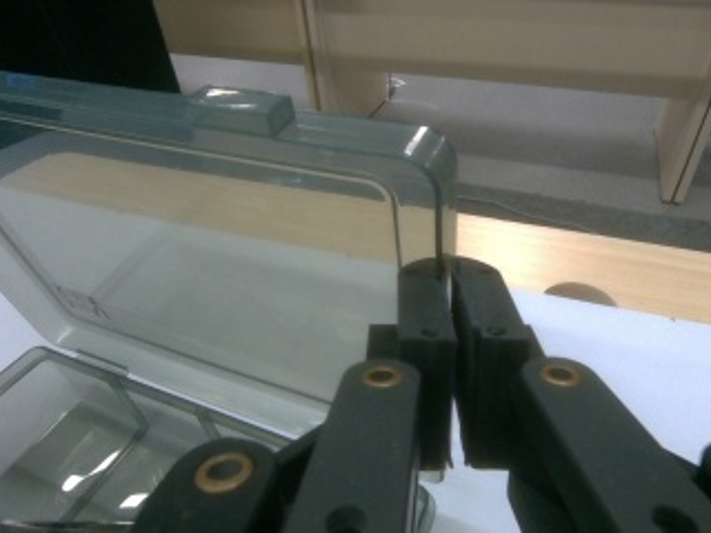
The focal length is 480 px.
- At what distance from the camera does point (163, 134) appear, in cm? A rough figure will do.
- 13 centimetres.
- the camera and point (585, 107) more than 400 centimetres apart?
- No.
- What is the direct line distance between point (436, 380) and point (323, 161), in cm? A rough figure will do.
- 5 centimetres.
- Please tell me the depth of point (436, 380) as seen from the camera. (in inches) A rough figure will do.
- 3 inches.
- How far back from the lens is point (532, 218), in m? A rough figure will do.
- 1.45 metres.
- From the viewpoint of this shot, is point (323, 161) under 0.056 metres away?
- No.
